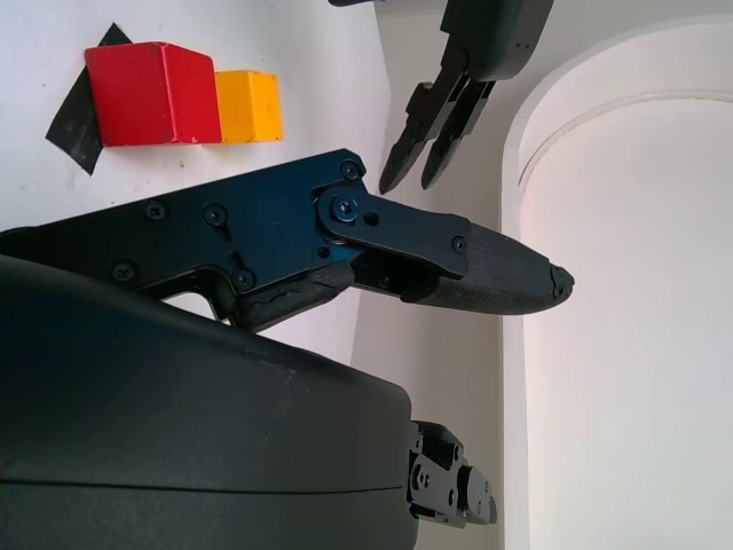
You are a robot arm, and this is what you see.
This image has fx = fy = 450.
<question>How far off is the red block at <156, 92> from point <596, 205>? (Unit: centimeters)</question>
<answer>63.5</answer>
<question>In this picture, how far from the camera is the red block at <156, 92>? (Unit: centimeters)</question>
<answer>23.0</answer>
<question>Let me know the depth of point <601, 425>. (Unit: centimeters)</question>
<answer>56.3</answer>
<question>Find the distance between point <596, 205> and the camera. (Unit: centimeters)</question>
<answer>68.0</answer>
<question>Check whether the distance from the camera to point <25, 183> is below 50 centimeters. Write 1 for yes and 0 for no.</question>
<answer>1</answer>
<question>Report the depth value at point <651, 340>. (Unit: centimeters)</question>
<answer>59.0</answer>
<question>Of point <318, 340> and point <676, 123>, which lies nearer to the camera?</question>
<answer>point <318, 340></answer>
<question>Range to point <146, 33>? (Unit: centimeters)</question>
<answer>27.7</answer>
